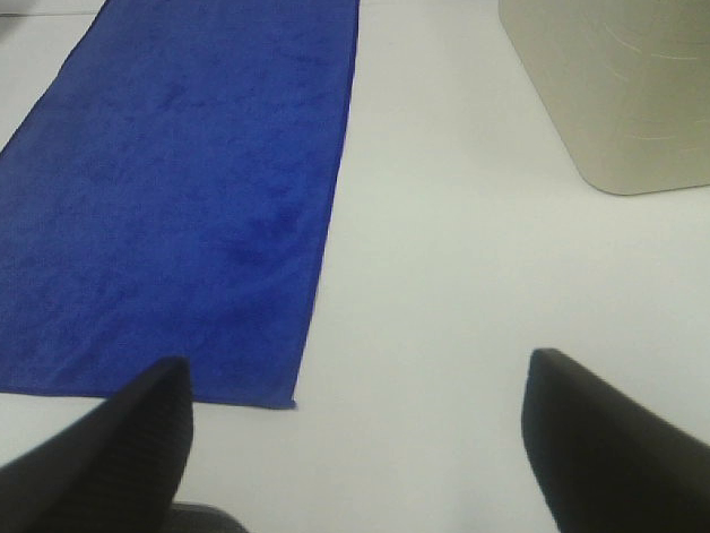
The z-distance from the camera to point <94, 332> is 42.1 centimetres.
The distance between the lens and point <233, 190> is 49.5 centimetres.
Relative to the camera, point <223, 37> sits at a depth of 62.9 centimetres.
Of point <502, 486> and point <65, 112>, nearest the camera position is point <502, 486>.
The vector from point <223, 37> to point <233, 190> has a length of 23.5 centimetres.
The distance between the lens and point <176, 509> is 34.4 centimetres.
The estimated distance from point <65, 112> to point <176, 509> is 42.0 centimetres.
As the crow flies, point <502, 486> to point <94, 332> is 30.1 centimetres.
